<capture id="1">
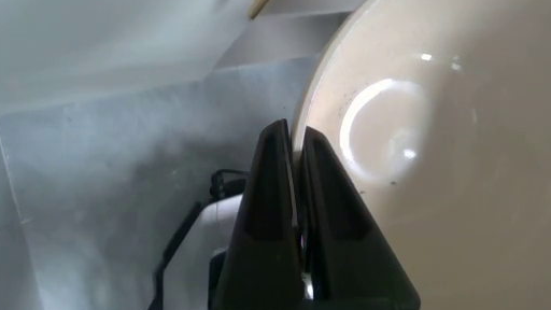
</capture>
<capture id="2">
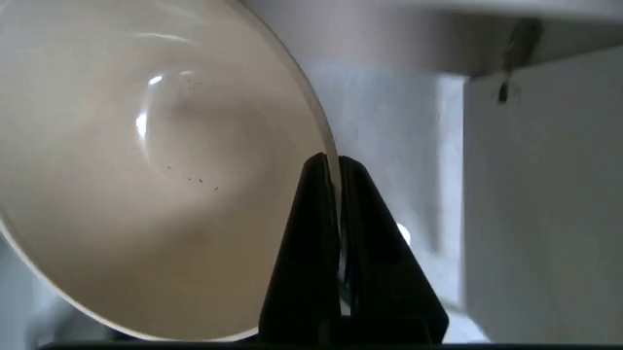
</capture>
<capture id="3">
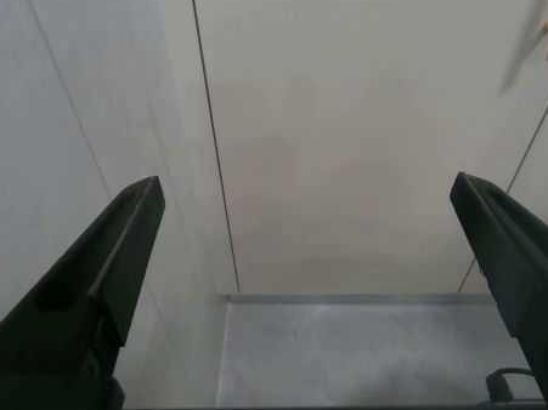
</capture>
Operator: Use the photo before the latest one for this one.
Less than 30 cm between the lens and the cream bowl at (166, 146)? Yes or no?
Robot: Yes.
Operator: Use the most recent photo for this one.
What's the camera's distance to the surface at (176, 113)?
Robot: 42.9 cm.
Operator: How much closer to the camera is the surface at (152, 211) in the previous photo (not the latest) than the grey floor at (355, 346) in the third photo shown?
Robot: 57.9 cm.
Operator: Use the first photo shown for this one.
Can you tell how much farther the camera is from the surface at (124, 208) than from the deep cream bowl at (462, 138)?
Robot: 64.3 cm.
